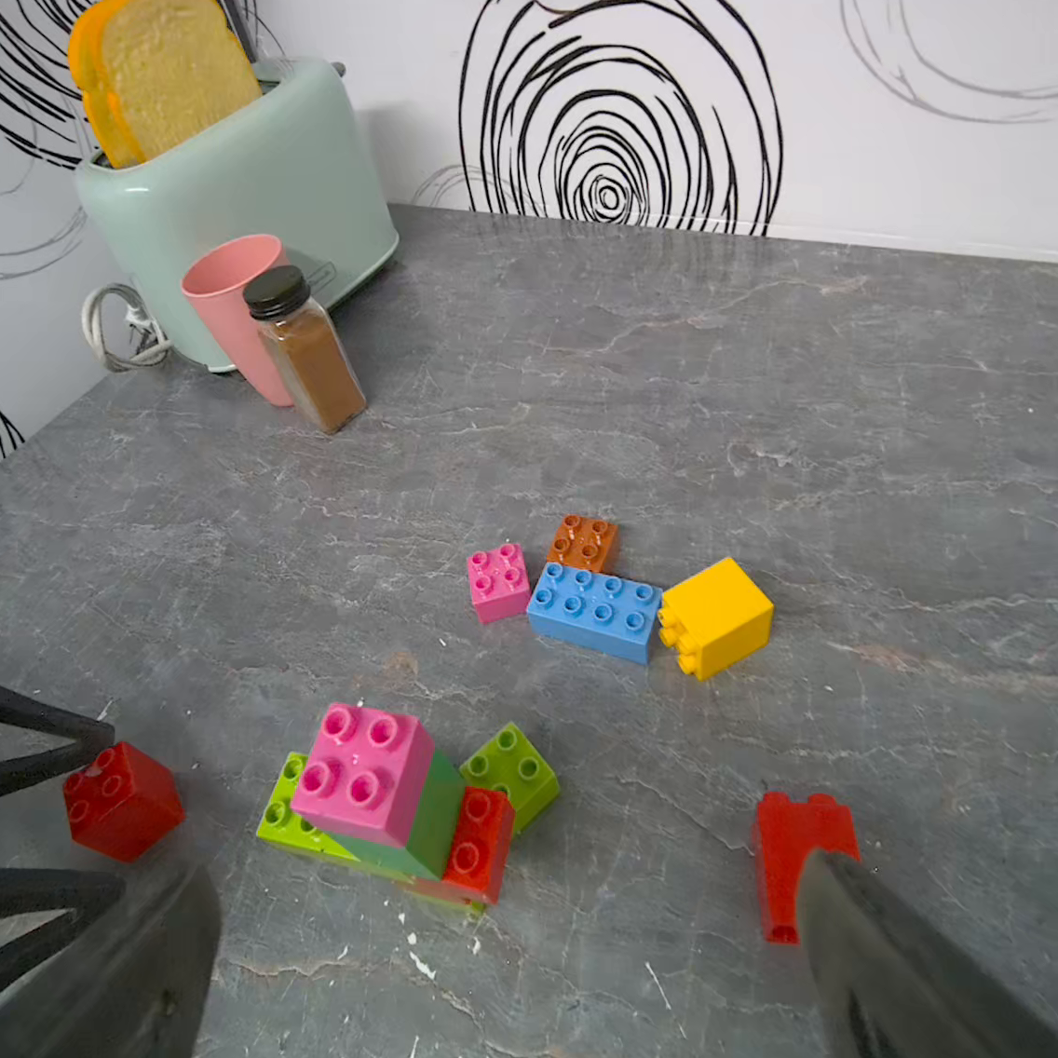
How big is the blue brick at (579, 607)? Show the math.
Real size ≈ 6.4 cm
Opposite edges: (532, 596), (656, 627)
Apparent size = √((656 − 532)² + (627 − 596)²) = 128 px
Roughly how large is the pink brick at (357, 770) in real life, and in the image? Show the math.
Real size ≈ 3.6 cm
Opposite edges: (308, 756), (422, 790)
Apparent size = √((422 − 308)² + (790 − 756)²) = 119 px
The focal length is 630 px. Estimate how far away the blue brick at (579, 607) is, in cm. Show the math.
Distance = focal length × real size / apparent size = 630 × 6.4 / 128 = 31.5 cm
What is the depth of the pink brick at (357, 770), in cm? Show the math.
Distance = focal length × real size / apparent size = 630 × 3.6 / 119 = 19.1 cm
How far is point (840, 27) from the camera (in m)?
0.41
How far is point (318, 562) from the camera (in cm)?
40.2
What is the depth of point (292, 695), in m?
0.35
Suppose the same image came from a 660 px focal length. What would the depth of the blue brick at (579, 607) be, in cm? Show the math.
Distance = focal length × real size / apparent size = 660 × 6.4 / 128 = 33.0 cm
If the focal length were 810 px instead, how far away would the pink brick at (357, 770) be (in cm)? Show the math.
Distance = focal length × real size / apparent size = 810 × 3.6 / 119 = 24.5 cm
